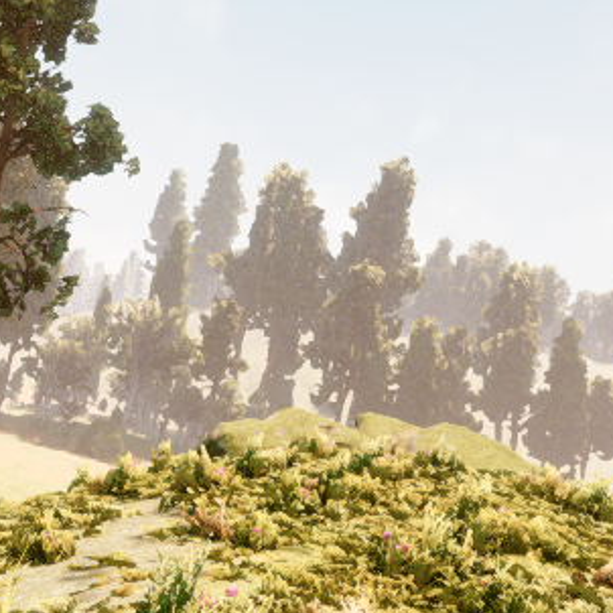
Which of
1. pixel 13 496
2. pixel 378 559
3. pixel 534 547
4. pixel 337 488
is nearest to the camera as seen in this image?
pixel 378 559

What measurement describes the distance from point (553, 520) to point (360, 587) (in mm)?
3953

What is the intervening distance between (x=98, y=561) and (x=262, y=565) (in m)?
1.27

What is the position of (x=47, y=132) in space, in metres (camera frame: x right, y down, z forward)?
(-10.92, -7.29, 25.65)

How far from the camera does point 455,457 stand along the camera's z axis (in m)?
9.10

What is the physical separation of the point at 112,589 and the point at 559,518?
504cm

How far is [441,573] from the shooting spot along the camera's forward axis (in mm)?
4621

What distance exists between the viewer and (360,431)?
15582 mm

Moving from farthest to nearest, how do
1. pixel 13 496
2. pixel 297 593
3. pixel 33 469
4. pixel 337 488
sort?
pixel 33 469 → pixel 13 496 → pixel 337 488 → pixel 297 593

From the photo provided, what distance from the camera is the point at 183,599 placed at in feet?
9.57

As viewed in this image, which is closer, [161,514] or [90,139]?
[161,514]

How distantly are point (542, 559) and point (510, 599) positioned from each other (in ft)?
6.41

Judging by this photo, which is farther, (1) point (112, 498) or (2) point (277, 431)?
(2) point (277, 431)

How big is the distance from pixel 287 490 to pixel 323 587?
277 cm

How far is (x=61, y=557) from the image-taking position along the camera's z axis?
5231mm

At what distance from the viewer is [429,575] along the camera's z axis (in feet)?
14.5

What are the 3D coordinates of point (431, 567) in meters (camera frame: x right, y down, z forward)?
(0.76, 1.67, 4.43)

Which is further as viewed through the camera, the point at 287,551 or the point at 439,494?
the point at 439,494

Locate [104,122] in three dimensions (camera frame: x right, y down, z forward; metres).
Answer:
(-8.43, -7.62, 25.58)

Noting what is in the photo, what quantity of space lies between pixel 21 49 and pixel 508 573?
29842mm

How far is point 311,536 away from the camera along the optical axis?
17.7 ft

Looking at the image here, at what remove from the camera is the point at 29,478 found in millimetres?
60593

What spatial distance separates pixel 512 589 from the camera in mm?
4717
